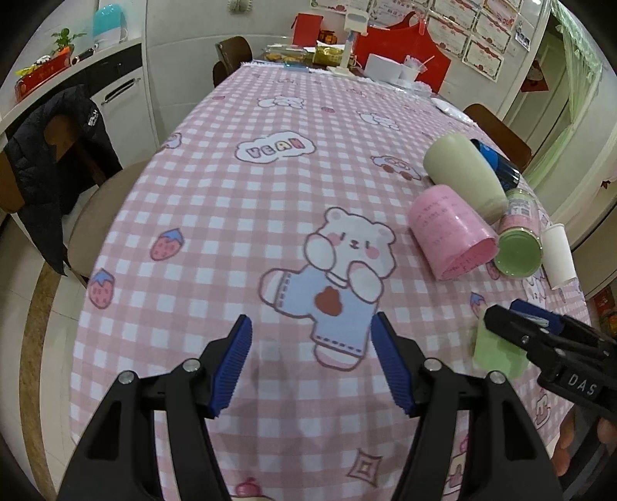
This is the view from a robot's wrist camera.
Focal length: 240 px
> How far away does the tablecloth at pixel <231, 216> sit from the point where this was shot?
185mm.
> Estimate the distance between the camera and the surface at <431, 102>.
580mm.
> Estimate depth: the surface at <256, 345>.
136mm.
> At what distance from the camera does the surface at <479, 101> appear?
919mm.
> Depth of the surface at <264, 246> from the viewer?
176mm.
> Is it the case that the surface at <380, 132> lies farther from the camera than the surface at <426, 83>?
No.
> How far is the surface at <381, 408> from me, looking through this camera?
125mm.
